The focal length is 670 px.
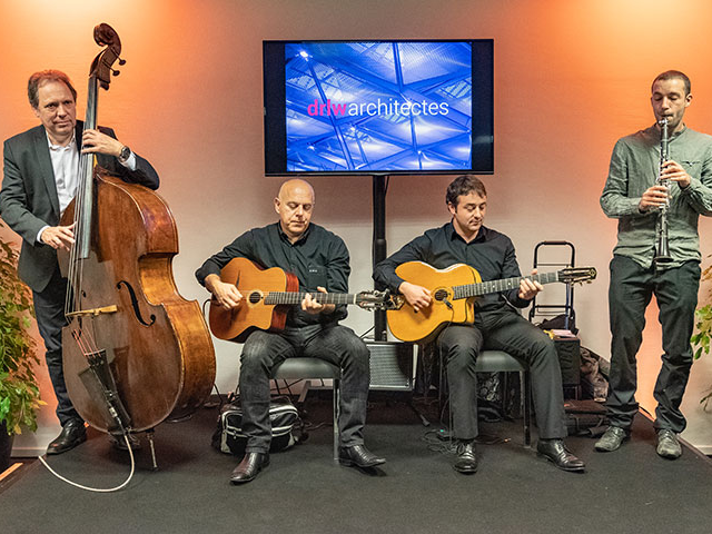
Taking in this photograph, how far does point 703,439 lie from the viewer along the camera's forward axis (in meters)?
4.05

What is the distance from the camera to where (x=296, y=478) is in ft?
8.98

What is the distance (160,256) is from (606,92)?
9.37 feet

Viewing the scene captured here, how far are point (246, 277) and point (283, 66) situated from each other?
126 cm

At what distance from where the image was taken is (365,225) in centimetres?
411

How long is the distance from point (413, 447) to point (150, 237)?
1.53 meters

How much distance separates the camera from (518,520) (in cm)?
235

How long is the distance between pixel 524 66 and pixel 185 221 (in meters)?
2.25

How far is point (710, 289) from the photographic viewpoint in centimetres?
401

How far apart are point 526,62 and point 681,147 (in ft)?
4.17

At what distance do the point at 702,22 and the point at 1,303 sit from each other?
425 centimetres

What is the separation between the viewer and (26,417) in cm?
350

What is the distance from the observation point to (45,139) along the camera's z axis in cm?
298

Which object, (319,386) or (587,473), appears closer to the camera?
(587,473)

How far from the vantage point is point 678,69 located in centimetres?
398

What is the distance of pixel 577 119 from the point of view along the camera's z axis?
13.2 feet

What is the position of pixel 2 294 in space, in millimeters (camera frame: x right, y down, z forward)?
(-1874, 145, 3566)

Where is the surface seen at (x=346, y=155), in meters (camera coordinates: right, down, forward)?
(-0.05, -0.61, 3.66)

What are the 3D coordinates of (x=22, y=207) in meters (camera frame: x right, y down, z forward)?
(-1.45, -0.26, 2.92)

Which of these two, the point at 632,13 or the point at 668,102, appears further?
the point at 632,13

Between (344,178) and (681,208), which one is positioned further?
(344,178)
